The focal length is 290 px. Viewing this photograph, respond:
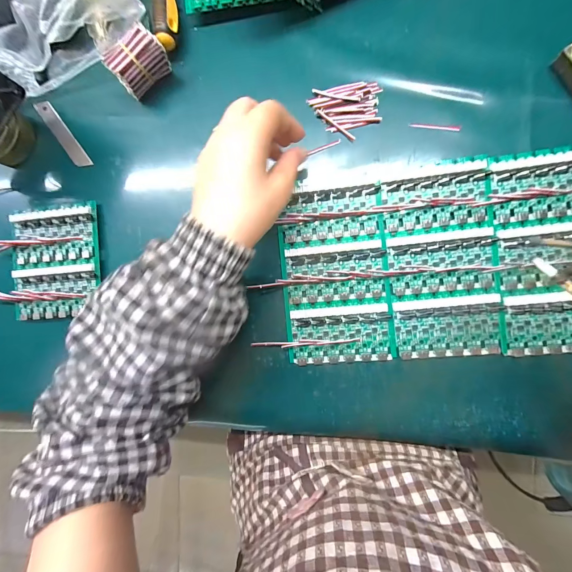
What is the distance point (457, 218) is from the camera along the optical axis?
0.279 meters

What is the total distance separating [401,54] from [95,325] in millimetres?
375

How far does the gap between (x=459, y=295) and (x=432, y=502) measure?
7.10 inches

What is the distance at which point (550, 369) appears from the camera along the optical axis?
0.269 metres

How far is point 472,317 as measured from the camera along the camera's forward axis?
10.95 inches

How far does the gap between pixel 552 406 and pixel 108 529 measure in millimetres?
383

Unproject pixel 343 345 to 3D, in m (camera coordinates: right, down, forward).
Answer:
(0.058, 0.061, 0.294)

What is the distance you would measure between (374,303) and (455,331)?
0.081 metres

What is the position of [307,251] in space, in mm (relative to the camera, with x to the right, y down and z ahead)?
(22, -36, 293)

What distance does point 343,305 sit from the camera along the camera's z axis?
293 mm

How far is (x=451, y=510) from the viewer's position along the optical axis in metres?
0.230

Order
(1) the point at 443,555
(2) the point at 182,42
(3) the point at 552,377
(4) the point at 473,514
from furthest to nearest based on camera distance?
(2) the point at 182,42
(3) the point at 552,377
(4) the point at 473,514
(1) the point at 443,555

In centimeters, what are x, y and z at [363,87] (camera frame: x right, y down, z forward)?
(7.7, -19.8, 28.7)

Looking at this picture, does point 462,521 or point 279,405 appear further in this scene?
point 279,405

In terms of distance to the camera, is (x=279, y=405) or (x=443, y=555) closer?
(x=443, y=555)

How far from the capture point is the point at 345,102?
289 millimetres

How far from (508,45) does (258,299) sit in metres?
0.339

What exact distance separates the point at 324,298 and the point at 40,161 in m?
0.386

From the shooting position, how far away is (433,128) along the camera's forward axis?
28.5cm

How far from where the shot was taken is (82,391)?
20.6cm

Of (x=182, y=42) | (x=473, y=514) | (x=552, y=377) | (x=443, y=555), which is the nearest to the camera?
(x=443, y=555)

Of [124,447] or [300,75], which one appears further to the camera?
[300,75]

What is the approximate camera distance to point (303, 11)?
294 mm
